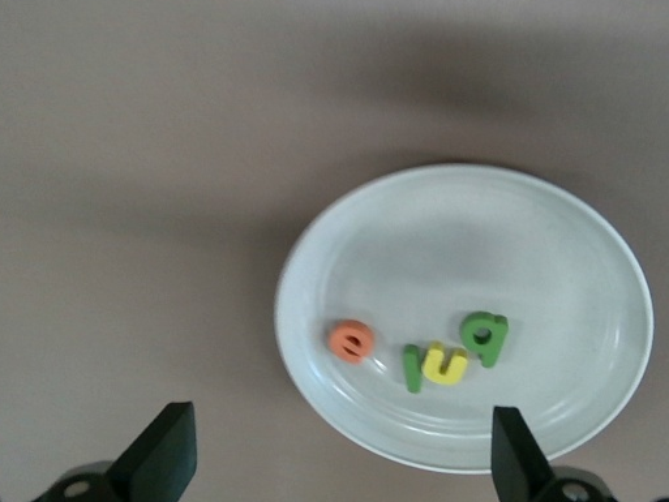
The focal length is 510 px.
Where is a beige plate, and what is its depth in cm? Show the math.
Position in the image: (483, 257)
Edges: (274, 319), (654, 319)
Span in pixels = 654 - 274 = 380 px
Actual span: about 19.7 cm
Depth = focal length * actual span / span in pixels = 510 * 19.7 / 380 = 26.4 cm
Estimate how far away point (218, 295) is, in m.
0.311
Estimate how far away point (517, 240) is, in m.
0.264
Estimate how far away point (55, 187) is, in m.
0.295
